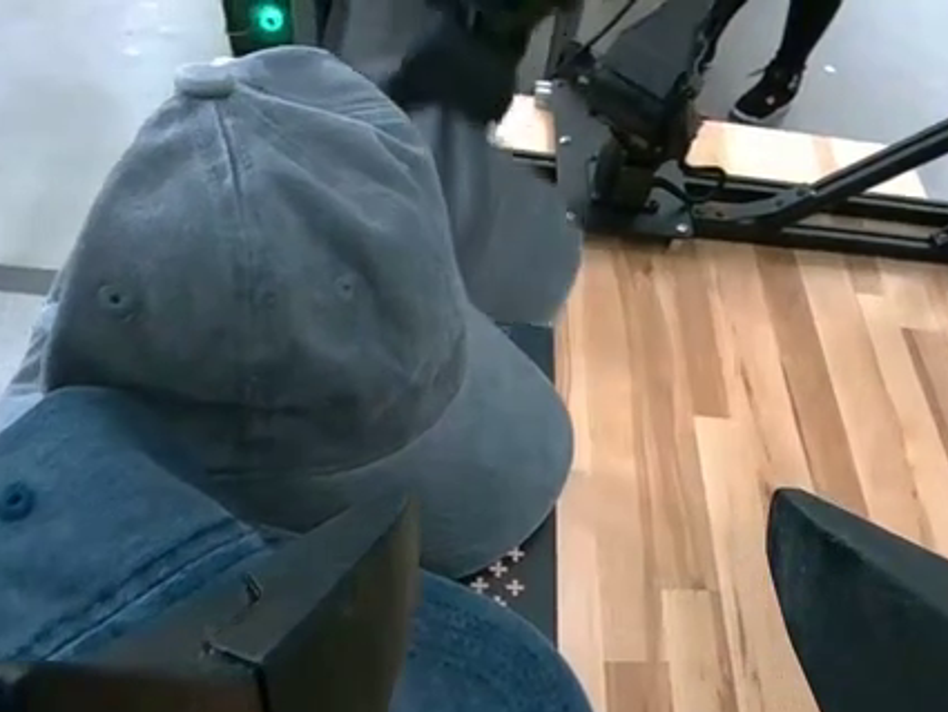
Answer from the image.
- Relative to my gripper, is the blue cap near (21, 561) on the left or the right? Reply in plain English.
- The side of the gripper that the blue cap near (21, 561) is on is the left.
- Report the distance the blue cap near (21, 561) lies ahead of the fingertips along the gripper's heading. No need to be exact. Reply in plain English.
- The approach-axis offset between the TCP and the blue cap near (21, 561) is 5 centimeters.
